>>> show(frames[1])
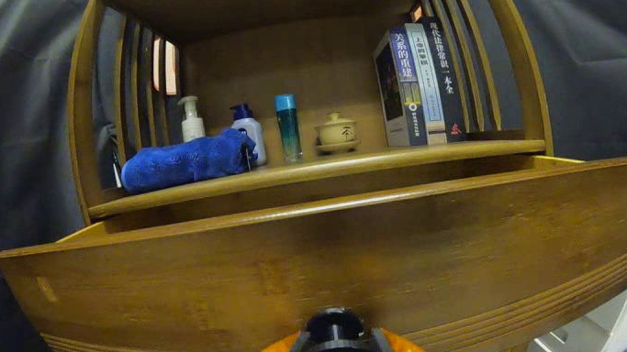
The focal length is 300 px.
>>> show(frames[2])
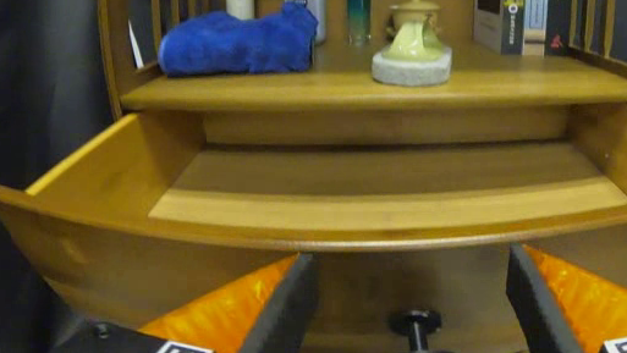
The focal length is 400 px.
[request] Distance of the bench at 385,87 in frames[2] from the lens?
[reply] 13.7 inches.
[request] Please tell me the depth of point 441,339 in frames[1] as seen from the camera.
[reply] 5.3 inches.
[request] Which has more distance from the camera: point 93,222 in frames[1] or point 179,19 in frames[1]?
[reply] Point 179,19 in frames[1].
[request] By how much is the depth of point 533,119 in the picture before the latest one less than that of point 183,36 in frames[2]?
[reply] 4.2 inches.
